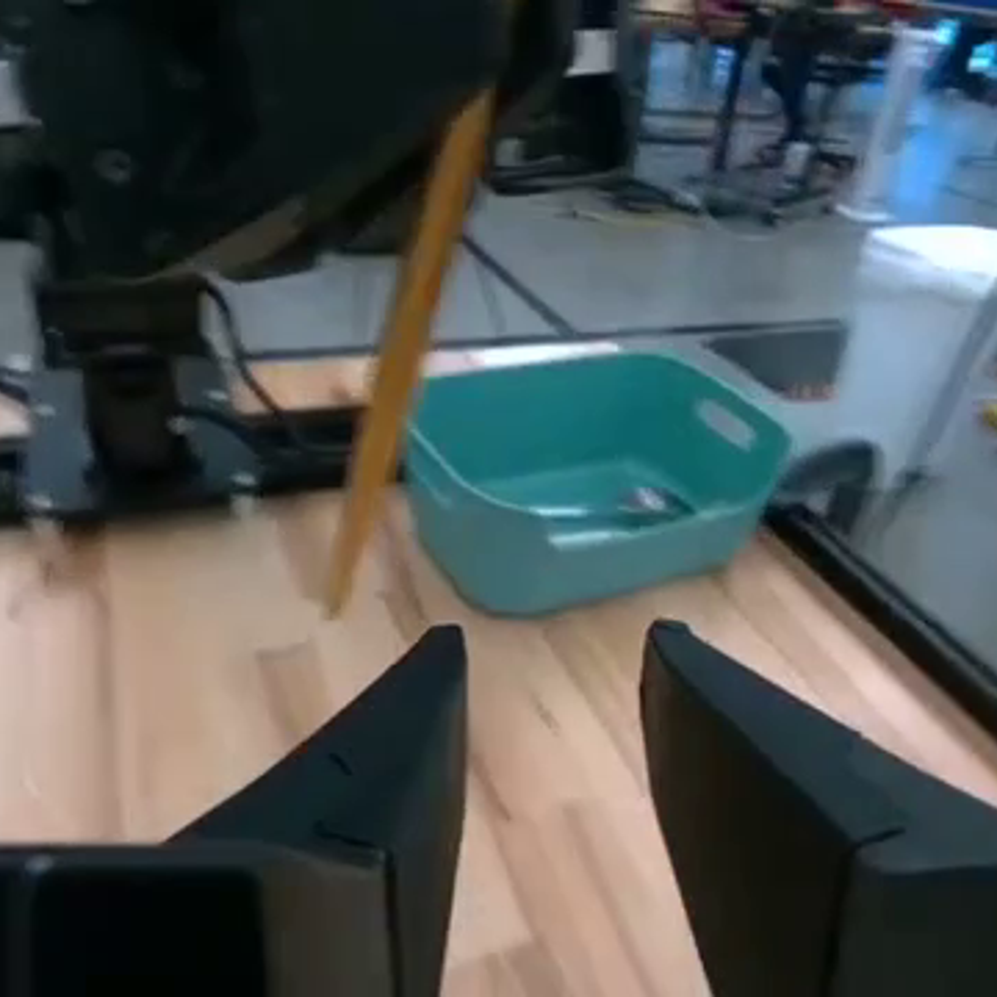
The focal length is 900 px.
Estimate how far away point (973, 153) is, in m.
4.765
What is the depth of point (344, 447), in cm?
56.4
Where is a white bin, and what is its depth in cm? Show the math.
Position in the image: (918, 361)
Edge pixels: (923, 470), (967, 228)
Span in the image = √((967 - 923)² + (470 - 228)²) = 246 px
True span ≈ 60.8 cm
Depth = focal length · true span / span in the image = 900 · 60.8 / 246 = 222.4 cm
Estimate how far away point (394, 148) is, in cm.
11.6
